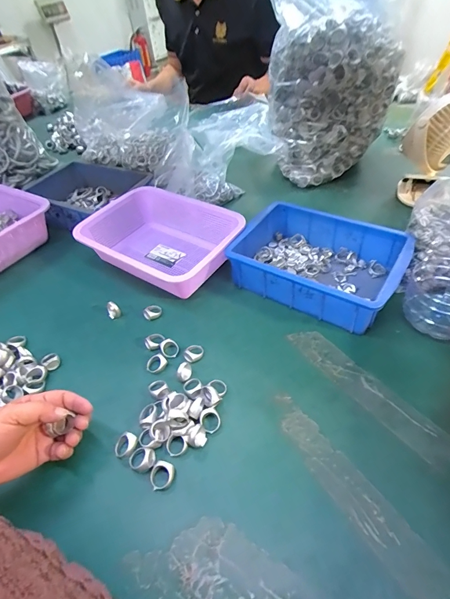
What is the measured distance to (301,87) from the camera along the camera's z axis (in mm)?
725

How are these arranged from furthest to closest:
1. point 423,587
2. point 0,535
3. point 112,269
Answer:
point 112,269 > point 423,587 > point 0,535

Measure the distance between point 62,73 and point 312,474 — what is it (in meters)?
1.50

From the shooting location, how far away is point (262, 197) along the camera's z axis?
2.553 feet

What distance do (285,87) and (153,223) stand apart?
1.392 ft

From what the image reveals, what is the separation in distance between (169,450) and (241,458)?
0.273 ft

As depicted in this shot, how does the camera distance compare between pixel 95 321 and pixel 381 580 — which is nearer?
pixel 381 580

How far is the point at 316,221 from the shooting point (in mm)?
596

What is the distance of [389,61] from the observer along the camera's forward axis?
0.66 m

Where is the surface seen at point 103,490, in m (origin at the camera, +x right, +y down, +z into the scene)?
(-0.131, 0.207, 0.369)

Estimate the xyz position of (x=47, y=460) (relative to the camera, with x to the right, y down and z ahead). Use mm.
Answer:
(-194, 176, 373)

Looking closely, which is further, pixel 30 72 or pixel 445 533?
pixel 30 72

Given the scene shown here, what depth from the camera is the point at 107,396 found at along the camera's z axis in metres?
0.45

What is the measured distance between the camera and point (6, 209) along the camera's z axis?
0.70 m

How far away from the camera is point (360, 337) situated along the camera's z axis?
48.4 cm

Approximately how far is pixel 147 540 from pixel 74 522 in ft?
0.27

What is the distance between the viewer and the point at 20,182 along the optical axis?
77.7 cm

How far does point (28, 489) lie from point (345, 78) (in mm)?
843

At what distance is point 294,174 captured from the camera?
79.1 cm

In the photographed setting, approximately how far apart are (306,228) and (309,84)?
341mm

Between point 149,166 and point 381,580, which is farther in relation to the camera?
point 149,166

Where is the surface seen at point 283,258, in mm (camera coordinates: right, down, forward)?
(104, -73, 601)

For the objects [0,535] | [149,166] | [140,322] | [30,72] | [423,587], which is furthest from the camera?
[30,72]
